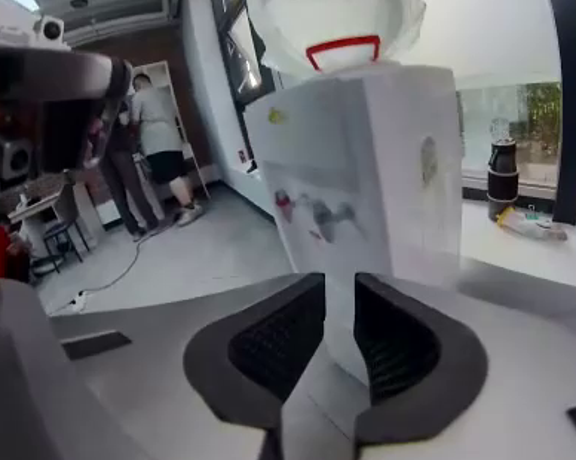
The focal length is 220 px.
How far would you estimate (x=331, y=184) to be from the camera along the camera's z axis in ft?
0.89

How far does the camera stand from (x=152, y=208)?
237.3 centimetres

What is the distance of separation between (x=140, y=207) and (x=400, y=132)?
104.63 inches

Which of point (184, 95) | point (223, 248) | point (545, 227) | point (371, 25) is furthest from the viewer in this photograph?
point (184, 95)

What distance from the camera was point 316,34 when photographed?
23.4cm

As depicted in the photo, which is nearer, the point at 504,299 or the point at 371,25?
the point at 371,25

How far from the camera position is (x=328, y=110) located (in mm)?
207

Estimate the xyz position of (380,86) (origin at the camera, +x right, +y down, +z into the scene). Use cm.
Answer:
(8.5, -13.4, 17.1)

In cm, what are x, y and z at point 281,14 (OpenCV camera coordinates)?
(-2.7, -31.0, 23.8)

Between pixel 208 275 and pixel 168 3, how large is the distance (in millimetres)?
3367

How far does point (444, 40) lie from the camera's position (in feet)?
1.45

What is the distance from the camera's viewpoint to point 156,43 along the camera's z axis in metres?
2.34

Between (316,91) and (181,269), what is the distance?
167.2cm

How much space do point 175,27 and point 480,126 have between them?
3.87m

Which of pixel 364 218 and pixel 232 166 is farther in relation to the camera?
pixel 232 166

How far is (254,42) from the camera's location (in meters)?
1.31

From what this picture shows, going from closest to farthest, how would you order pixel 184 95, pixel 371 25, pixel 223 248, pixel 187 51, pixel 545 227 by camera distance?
pixel 371 25 < pixel 545 227 < pixel 223 248 < pixel 187 51 < pixel 184 95

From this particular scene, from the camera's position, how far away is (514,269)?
380 millimetres

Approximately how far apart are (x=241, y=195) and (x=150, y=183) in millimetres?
1048

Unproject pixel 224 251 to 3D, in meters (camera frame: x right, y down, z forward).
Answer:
(-0.448, 0.160, 1.669)

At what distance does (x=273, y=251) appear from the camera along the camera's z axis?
1501 millimetres

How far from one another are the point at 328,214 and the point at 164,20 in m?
3.74

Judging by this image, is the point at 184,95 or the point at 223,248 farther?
the point at 184,95
